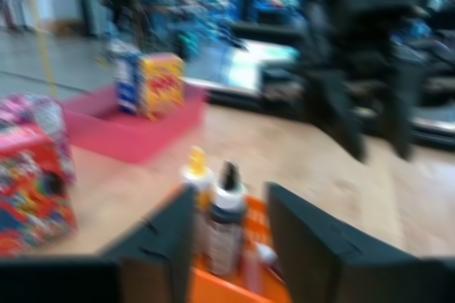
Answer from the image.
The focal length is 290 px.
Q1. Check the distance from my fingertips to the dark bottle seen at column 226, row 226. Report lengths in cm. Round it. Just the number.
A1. 16

